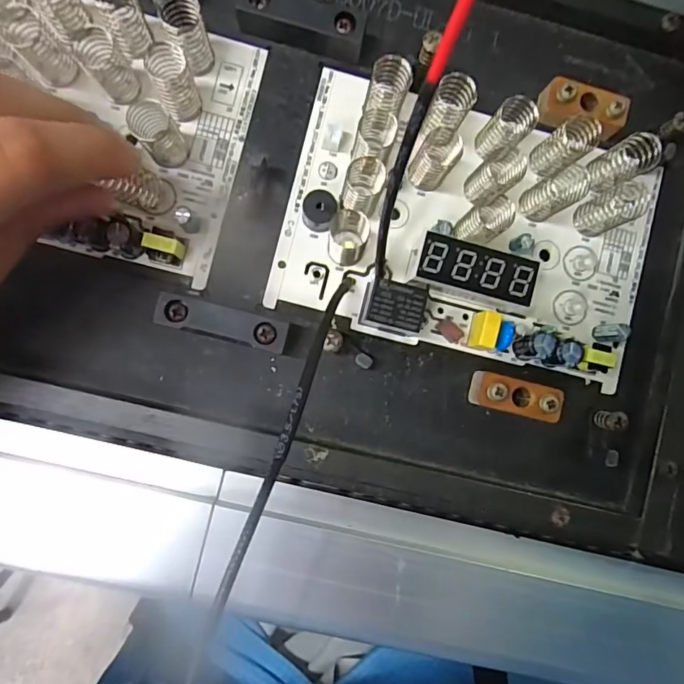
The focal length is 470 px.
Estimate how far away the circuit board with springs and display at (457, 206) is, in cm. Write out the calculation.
Opposite edges: (294, 175), (643, 266)
Real size: about 12.8 cm
Apparent size = sqrt((643 - 294)^2 + (266 - 175)^2) = 361 px
Depth = focal length * real size / apparent size = 470 * 12.8 / 361 = 16.7 cm
